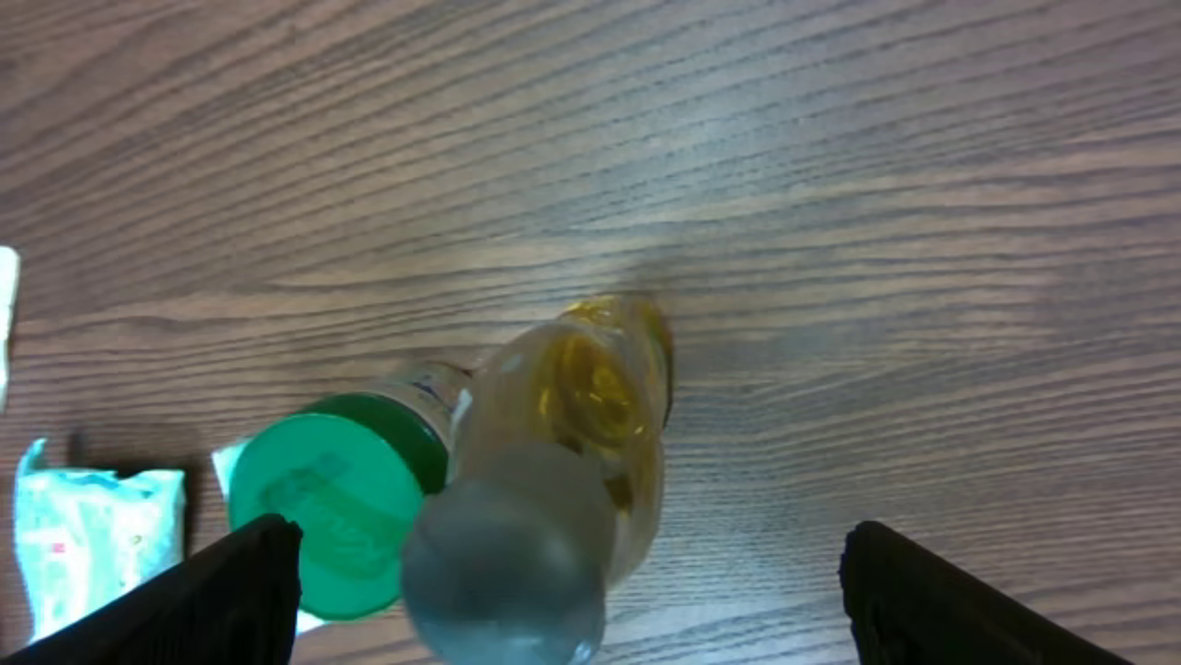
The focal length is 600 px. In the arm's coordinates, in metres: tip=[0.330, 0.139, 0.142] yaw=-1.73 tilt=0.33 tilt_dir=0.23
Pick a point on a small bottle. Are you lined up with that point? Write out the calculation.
Small bottle: pixel (536, 532)
Going straight down, the gripper lands at: (584, 549)
Gap right in the image ≈ -0.004 m
Gap up in the image ≈ 0.008 m
Image right, in the arm's axes = (cos(yaw), sin(yaw)) = (cos(-1.73), sin(-1.73)) = (-0.159, -0.987)
Image up, in the arm's axes = (-sin(yaw), cos(yaw)) = (0.987, -0.159)
Move = gap right × image right + gap up × image up = -0.004 × (-0.159, -0.987) + 0.008 × (0.987, -0.159) = (0.009, 0.003) m
Goal = tip + move = (0.330, 0.139) + (0.009, 0.003) = (0.339, 0.142) m
Distance to move = √(0.009² + 0.003²) = 0.009 m
Lined up (within 0.02 m)? 0.009 < 0.02, so yes
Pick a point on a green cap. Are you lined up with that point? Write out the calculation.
Green cap: pixel (325, 471)
Going straight down, the gripper lands at: (584, 549)
Gap right in the image ≈ -0.086 m
Gap up in the image ≈ -0.018 m, after correcting for the viewing angle (in raw pixels, the point is above the landing spot)
Image right, in the arm's axes = (cos(yaw), sin(yaw)) = (cos(-1.73), sin(-1.73)) = (-0.159, -0.987)
Image up, in the arm's axes = (-sin(yaw), cos(yaw)) = (0.987, -0.159)
Move = gap right × image right + gap up × image up = -0.086 × (-0.159, -0.987) + (-0.018) × (0.987, -0.159) = (-0.004, 0.088) m
Goal = tip + move = (0.330, 0.139) + (-0.004, 0.088) = (0.326, 0.227) m
Distance to move = √((-0.004)² + 0.088²) = 0.088 m
Lined up (within 0.02 m)? 0.088 ≥ 0.02, so no
